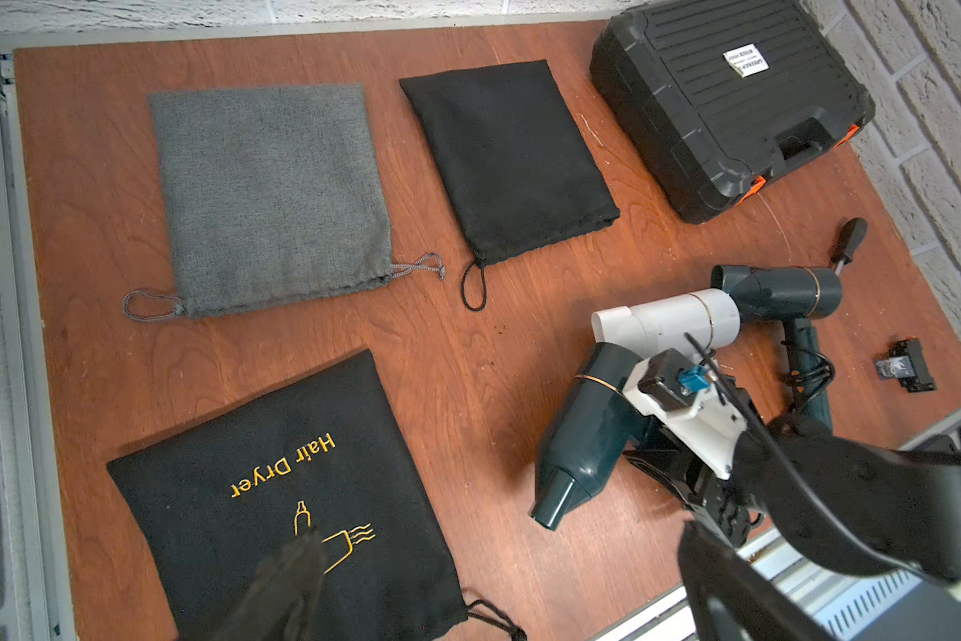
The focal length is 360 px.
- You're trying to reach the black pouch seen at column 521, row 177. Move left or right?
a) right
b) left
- a) right
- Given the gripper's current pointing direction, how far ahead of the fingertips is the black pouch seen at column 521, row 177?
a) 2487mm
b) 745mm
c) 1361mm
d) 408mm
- d) 408mm
